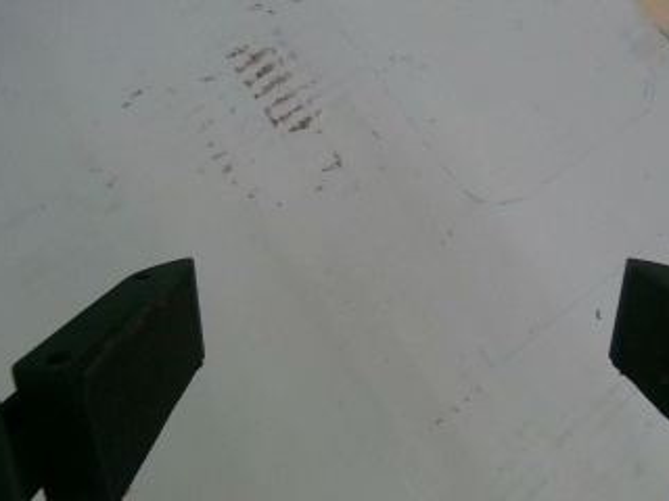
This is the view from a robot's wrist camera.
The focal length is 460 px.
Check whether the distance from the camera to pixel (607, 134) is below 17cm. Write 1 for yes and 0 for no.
0
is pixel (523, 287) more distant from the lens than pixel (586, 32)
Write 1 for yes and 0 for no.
0
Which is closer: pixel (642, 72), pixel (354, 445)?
Pixel (354, 445).
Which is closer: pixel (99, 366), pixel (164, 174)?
Pixel (99, 366).
